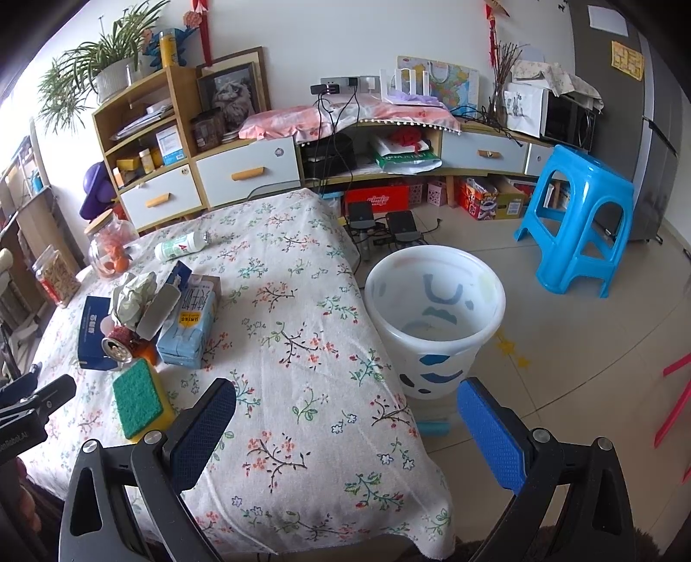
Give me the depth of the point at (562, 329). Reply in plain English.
The camera is 610 mm from the point at (562, 329).

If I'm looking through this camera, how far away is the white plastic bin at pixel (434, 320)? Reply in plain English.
About 485 mm from the camera.

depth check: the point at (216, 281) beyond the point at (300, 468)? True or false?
true

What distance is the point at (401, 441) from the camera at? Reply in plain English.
Approximately 191 mm.

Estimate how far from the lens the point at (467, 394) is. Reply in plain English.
Its depth is about 96 mm.

